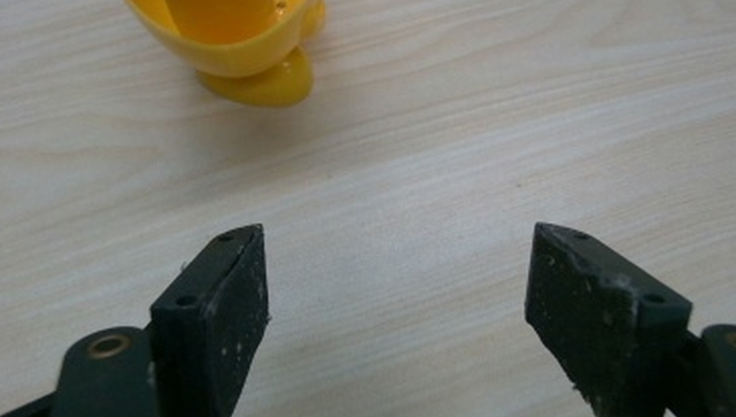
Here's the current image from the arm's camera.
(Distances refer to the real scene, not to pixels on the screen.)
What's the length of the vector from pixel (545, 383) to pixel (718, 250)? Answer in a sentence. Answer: It's about 94 mm.
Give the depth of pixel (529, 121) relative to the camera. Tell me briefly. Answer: Around 191 mm.
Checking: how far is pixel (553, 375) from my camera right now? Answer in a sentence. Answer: It's 149 mm away.
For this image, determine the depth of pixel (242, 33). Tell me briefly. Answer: Roughly 147 mm from the viewpoint.
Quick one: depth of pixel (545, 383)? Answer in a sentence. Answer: That's 148 mm.
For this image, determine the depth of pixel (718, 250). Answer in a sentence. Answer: It's 174 mm away.
